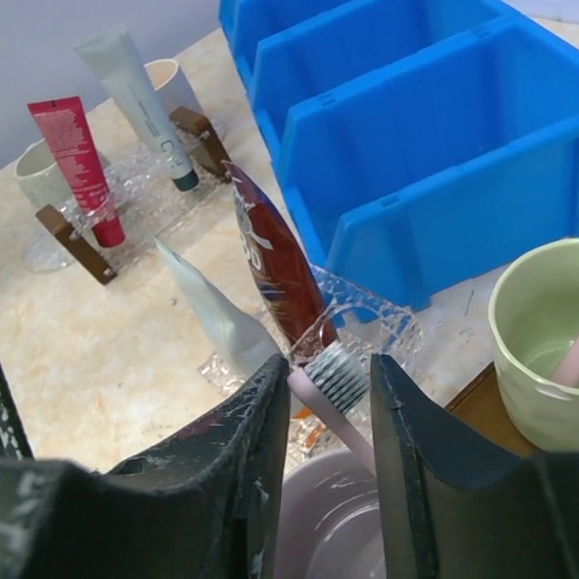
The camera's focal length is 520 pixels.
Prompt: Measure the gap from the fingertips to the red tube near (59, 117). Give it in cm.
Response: Something like 44.4 centimeters.

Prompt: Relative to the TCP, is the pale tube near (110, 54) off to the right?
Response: no

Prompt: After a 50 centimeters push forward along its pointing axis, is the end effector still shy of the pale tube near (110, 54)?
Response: no

